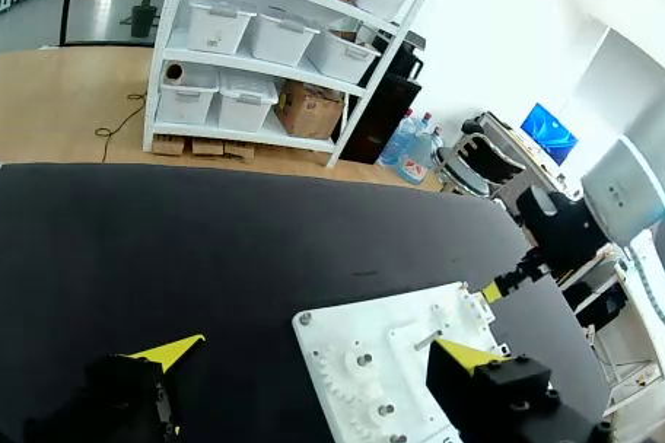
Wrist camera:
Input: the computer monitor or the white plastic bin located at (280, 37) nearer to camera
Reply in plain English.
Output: Of the computer monitor and the white plastic bin located at (280, 37), the one in front from the camera's view is the white plastic bin.
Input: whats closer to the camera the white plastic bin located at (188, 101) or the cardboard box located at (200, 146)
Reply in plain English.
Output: Checking the white plastic bin located at (188, 101) against the cardboard box located at (200, 146), the one with less depth is the white plastic bin.
